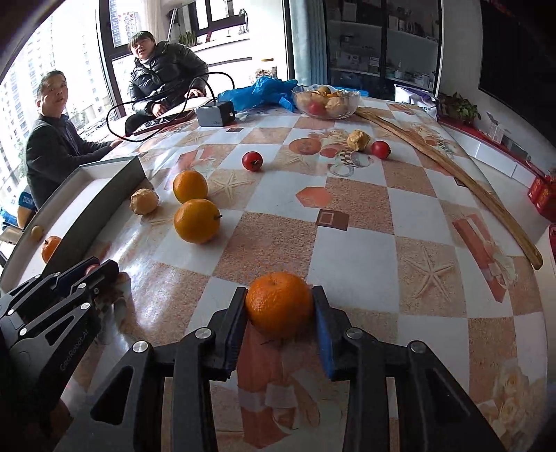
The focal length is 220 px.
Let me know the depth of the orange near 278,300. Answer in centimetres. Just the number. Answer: 9.8
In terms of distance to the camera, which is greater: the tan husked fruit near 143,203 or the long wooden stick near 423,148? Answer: long wooden stick
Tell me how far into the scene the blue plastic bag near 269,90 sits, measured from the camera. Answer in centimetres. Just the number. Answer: 36.7
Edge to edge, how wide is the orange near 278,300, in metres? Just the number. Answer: 0.033
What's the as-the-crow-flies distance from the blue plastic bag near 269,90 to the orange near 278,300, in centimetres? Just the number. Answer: 42.9
